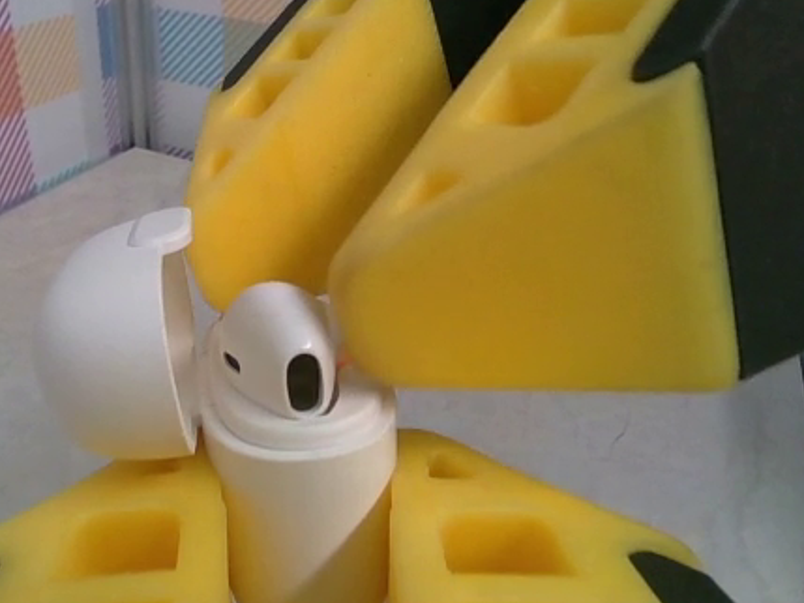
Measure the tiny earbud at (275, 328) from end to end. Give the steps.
Physical size ≈ 1.3 cm
Opposite edges: (275, 283), (275, 412)
Apparent size = 412 - 283 = 129 px
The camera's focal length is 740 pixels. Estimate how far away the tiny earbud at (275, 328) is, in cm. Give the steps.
Depth = focal length · physical size / apparent size = 740 · 1.3 / 129 = 7.5 cm
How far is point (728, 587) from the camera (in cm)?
38.4
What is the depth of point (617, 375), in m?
0.071
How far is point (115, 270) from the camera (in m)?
0.071
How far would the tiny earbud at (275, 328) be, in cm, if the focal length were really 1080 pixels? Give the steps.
Depth = focal length · physical size / apparent size = 1080 · 1.3 / 129 = 10.9 cm
